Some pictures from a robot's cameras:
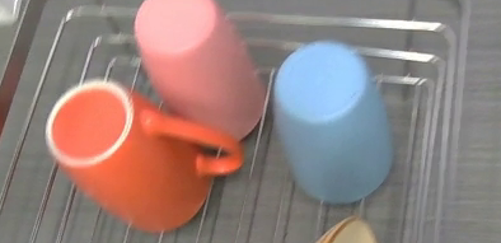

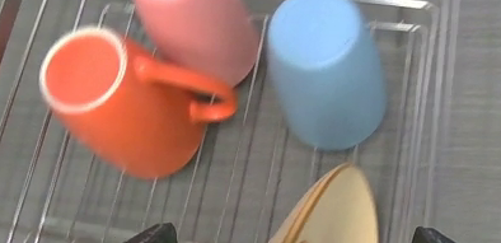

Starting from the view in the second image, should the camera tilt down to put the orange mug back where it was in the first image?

no

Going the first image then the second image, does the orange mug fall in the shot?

no

